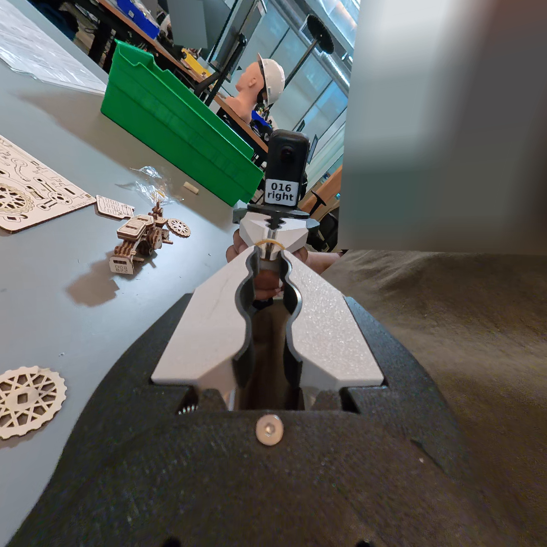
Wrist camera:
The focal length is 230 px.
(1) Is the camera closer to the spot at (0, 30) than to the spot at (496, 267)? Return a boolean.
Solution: False
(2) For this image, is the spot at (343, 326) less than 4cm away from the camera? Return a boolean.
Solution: False
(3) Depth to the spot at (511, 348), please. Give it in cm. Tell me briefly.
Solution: 12.3cm or so.
